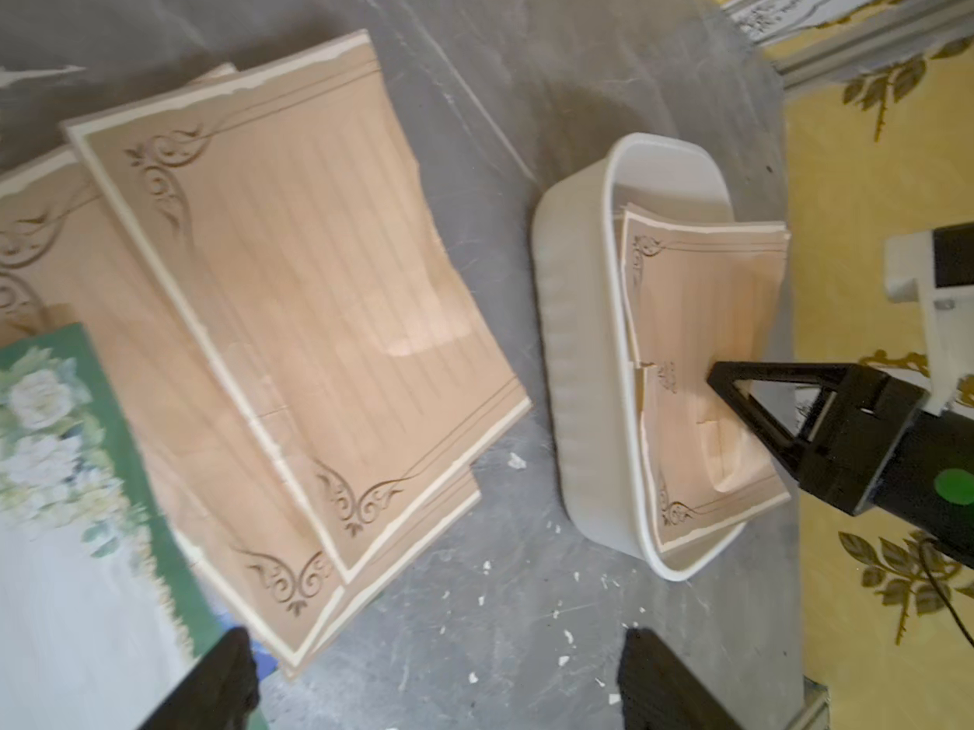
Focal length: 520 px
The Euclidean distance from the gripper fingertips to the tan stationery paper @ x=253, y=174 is 17.7 centimeters.
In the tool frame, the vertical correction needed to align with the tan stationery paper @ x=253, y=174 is 5.7 centimeters up.
